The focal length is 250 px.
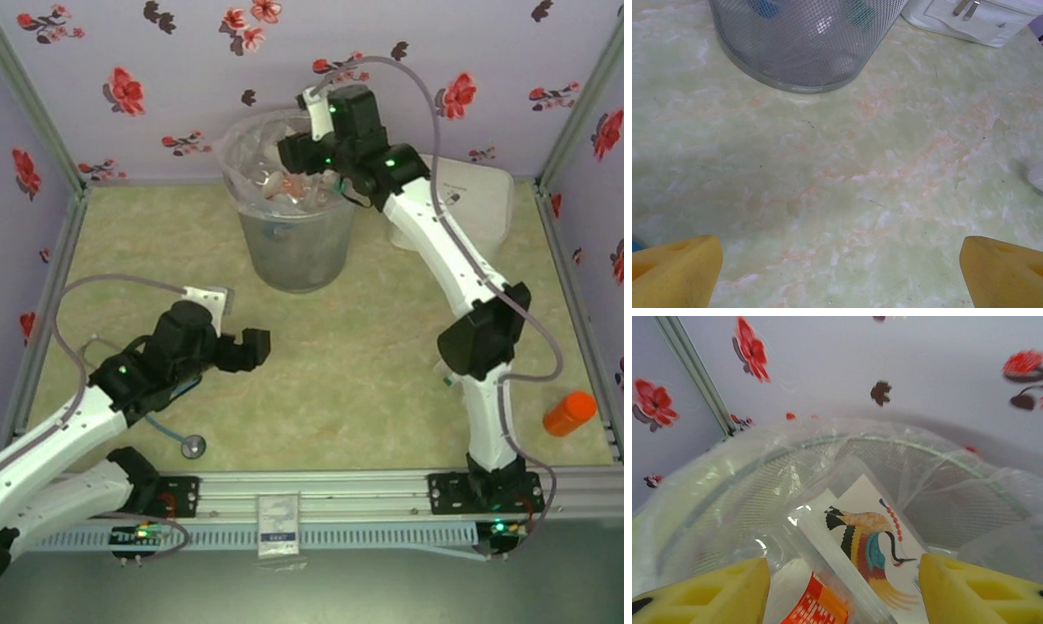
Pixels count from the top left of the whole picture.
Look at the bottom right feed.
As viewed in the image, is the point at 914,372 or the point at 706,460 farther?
the point at 914,372

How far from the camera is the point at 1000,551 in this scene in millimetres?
184

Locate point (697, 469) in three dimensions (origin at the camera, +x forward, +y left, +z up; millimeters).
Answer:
(183, 104, 1)

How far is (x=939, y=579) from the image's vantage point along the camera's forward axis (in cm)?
7.6

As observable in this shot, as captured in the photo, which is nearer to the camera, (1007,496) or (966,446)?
(1007,496)

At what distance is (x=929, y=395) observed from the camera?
0.329m

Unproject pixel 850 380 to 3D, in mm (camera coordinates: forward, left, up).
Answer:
(383, -17, 138)

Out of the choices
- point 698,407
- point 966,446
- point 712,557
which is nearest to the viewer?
point 712,557

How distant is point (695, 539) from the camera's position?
17.3 centimetres

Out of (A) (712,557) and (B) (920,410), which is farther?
(B) (920,410)

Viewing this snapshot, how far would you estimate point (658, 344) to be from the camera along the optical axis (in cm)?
51.7

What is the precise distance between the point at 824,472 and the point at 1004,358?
22.0 cm

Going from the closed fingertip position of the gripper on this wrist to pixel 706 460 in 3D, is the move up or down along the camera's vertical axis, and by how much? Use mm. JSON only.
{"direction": "up", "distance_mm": 44}

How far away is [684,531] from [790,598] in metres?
0.084

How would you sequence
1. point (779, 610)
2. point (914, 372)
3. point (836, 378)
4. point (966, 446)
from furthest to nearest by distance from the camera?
point (836, 378) → point (966, 446) → point (914, 372) → point (779, 610)

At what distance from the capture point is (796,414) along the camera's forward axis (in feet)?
1.703

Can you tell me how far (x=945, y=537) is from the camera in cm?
25.3

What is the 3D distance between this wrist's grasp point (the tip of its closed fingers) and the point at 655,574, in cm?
11.8

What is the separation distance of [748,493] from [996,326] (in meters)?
0.283

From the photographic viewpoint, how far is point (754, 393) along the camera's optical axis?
54.9 cm

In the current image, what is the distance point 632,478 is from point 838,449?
0.589m

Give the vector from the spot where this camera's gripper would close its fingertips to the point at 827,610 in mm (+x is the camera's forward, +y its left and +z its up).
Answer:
(69, 10, -55)

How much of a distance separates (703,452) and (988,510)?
0.716m

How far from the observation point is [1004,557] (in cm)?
18.0

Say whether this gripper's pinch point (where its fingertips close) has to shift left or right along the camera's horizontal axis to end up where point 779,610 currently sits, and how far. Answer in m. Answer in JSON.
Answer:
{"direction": "left", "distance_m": 0.040}

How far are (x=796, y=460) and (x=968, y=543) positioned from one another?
0.562ft

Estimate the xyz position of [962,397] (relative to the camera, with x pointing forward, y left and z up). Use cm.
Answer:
(30.8, -15.2, 9.1)
